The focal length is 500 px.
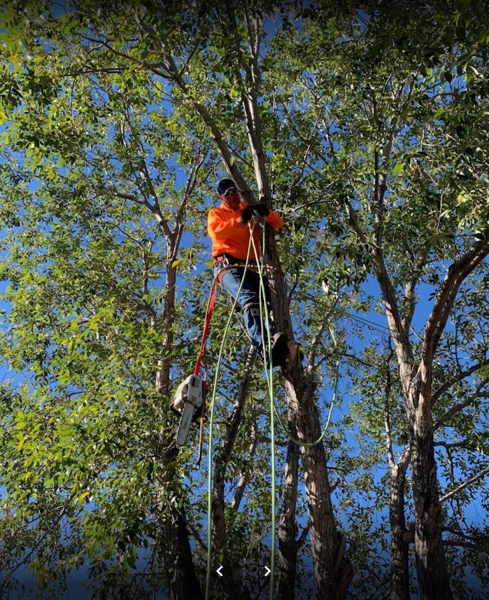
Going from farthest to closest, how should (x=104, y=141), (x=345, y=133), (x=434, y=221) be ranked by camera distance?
(x=104, y=141) > (x=345, y=133) > (x=434, y=221)

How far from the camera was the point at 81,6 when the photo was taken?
4.01 metres

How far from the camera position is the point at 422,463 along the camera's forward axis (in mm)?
5691

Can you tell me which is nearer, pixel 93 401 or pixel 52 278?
pixel 93 401

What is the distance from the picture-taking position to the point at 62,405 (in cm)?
589

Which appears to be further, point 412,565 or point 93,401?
point 412,565

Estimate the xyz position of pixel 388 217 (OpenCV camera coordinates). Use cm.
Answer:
(176, -101, 616)

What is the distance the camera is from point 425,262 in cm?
539

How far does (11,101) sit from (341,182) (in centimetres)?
316

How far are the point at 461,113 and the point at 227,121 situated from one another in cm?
207

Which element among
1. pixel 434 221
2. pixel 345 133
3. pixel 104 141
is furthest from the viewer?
pixel 104 141

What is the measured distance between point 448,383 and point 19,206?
7.39 metres

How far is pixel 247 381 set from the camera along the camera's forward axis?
599 centimetres

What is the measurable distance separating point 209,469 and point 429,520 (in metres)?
3.41

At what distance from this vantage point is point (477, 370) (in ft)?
22.2

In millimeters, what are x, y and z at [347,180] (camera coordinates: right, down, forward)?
(1105, -1287, 5410)

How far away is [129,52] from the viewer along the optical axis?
14.6 feet

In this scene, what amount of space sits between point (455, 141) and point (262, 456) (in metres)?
6.21

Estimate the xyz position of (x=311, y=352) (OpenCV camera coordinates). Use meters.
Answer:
(0.96, 0.75, 7.24)

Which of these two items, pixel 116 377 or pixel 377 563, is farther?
pixel 377 563

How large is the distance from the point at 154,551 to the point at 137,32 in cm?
476

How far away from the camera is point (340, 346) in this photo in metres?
7.77

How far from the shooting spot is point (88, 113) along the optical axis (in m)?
6.36
